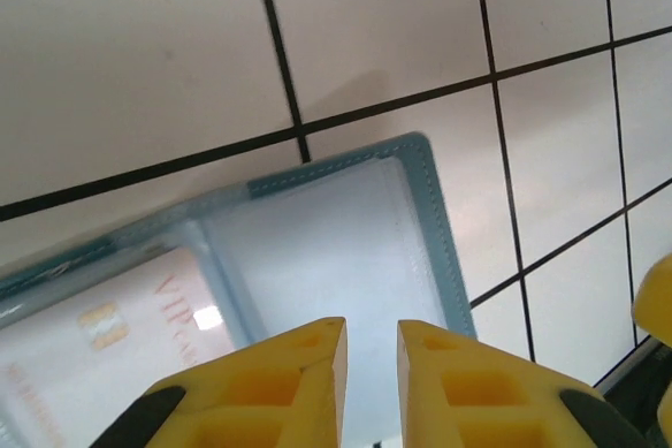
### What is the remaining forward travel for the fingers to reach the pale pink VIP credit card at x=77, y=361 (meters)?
0.02 m.

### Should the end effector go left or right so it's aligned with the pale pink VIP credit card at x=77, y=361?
Left.

